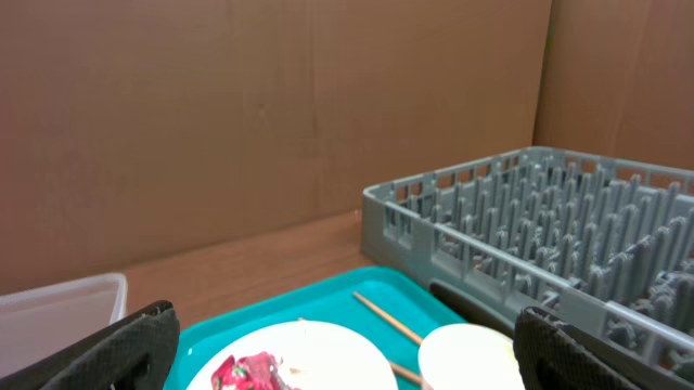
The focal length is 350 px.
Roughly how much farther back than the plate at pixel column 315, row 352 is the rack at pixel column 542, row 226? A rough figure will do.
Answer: about 244 millimetres
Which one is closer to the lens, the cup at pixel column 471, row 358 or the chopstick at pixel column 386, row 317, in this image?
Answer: the cup
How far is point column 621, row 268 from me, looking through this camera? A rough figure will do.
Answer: about 386 millimetres
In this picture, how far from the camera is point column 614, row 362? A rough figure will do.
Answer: about 64 millimetres
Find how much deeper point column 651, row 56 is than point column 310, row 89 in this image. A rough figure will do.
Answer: about 149 millimetres
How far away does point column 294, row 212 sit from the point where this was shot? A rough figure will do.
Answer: about 677 millimetres
